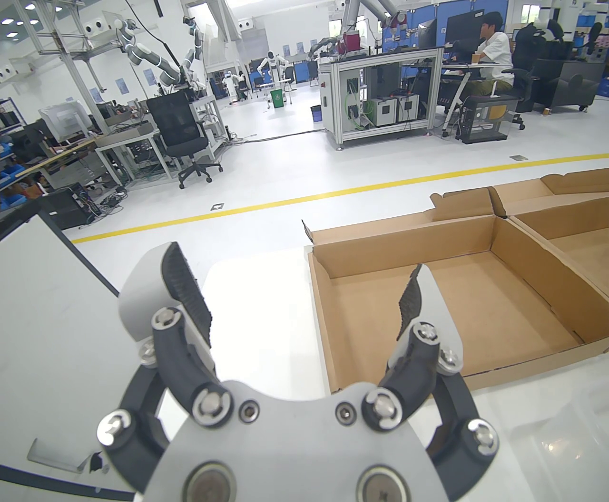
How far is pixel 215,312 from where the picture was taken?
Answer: 0.403m
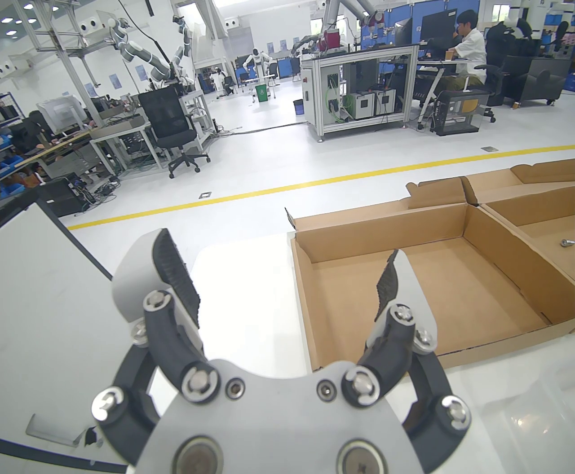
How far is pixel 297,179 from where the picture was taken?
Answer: 2.294m
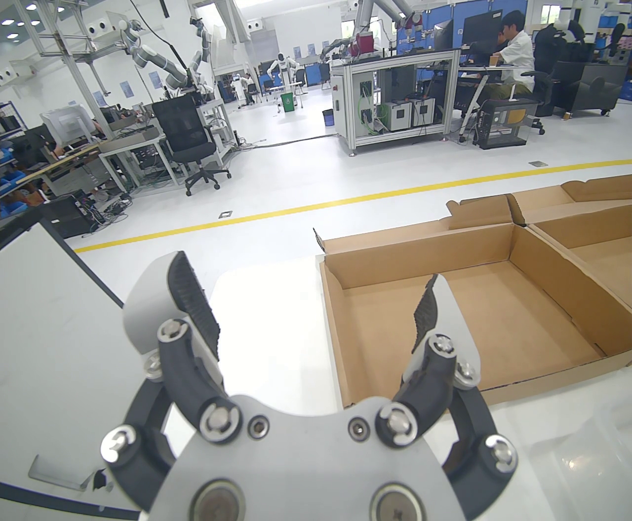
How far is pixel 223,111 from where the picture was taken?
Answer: 4.056m
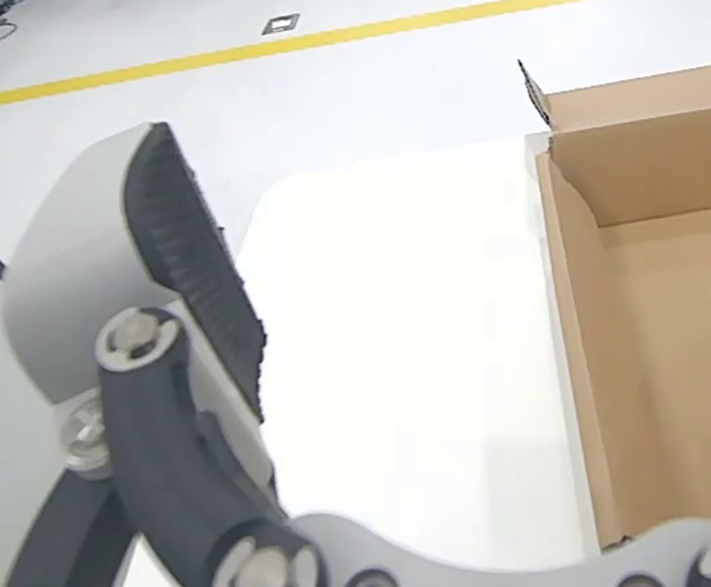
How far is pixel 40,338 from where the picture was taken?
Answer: 0.101m
